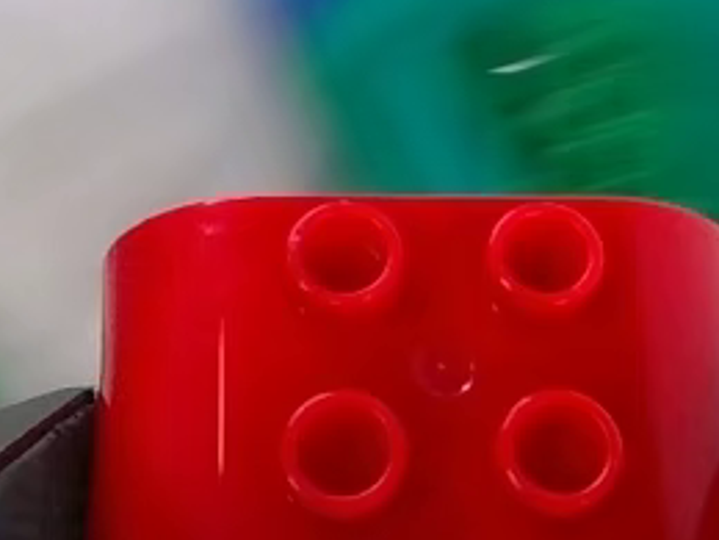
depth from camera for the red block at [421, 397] Roughly 8.8 centimeters from the viewpoint.
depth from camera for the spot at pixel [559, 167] Roughly 21.4 centimeters from the viewpoint.
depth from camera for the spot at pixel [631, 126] Roughly 21.9 centimeters from the viewpoint.
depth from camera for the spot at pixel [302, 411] Roughly 8.6 centimeters from the viewpoint.
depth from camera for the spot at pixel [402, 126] Roughly 21.8 centimeters from the viewpoint.
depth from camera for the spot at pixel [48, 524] Roughly 8.8 centimeters from the viewpoint.
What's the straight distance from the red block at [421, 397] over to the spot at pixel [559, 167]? 13.4 centimeters or so.
